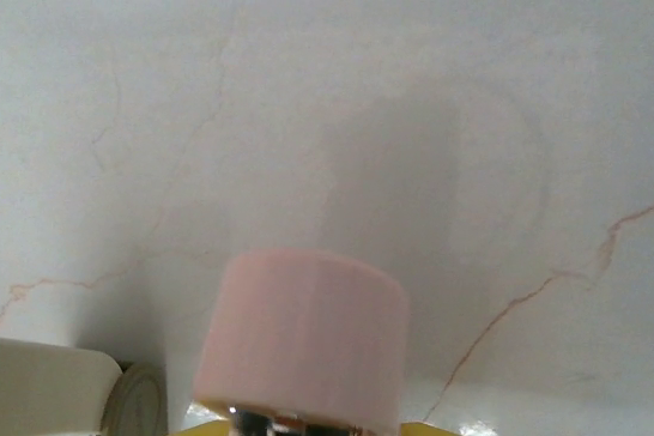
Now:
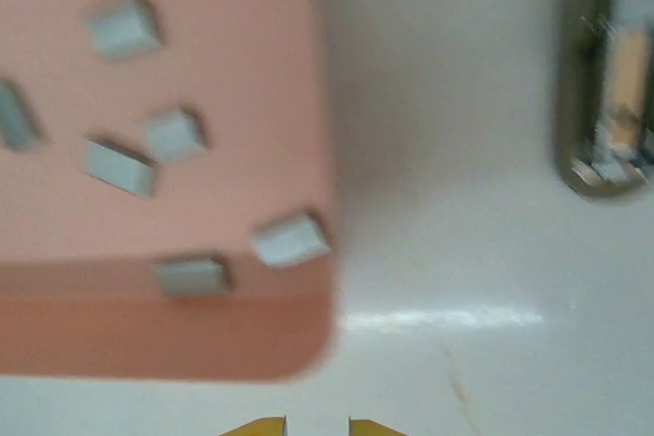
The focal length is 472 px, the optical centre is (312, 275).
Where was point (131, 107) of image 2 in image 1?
out of view
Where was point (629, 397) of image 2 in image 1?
out of view
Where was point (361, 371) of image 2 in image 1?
out of view
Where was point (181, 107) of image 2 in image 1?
out of view
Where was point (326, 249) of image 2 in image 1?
out of view
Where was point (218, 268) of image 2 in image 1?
out of view
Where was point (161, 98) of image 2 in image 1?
out of view
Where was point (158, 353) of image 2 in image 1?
out of view
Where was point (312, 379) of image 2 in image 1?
out of view
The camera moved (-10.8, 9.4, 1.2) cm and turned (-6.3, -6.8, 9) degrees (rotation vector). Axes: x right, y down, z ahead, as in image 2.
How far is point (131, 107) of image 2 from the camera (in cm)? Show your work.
Match in image 1: out of view, so can't triangulate
Depth ≈ 15.3 cm
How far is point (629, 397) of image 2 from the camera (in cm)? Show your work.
Match in image 1: out of view, so can't triangulate
Depth ≈ 15.6 cm
